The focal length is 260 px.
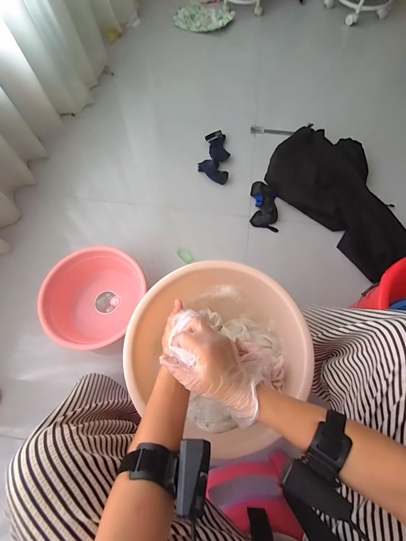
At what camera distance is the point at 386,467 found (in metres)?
0.266

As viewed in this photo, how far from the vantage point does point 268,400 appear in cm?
32.8

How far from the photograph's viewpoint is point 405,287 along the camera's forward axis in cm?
66.8

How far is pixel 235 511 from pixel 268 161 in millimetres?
1070

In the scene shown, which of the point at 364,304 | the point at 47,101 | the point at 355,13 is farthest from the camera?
the point at 355,13

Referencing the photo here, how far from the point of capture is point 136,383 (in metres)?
0.437

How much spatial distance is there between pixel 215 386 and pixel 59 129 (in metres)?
1.265

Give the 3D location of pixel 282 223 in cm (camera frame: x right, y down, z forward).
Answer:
(29.2, -17.1, 94.7)

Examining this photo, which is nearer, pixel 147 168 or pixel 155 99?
pixel 155 99

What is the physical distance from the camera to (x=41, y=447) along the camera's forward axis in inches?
12.21

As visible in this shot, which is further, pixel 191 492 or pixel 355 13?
pixel 355 13

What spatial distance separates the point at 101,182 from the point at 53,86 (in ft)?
1.805

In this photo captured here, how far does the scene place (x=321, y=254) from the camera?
92.9cm

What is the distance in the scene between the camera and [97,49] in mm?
1169

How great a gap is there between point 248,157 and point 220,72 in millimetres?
929

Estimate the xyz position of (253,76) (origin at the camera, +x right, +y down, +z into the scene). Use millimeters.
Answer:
(312, -1199, 1602)

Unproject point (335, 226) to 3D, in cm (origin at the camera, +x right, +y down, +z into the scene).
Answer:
(47.6, -15.6, 92.8)

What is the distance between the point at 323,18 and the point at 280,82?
367mm

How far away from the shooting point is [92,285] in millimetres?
871

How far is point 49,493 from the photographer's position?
0.282 m

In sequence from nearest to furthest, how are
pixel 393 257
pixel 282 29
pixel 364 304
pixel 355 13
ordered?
pixel 364 304 < pixel 393 257 < pixel 355 13 < pixel 282 29

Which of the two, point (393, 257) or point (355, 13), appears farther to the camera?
point (355, 13)

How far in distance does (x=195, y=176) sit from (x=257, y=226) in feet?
1.088
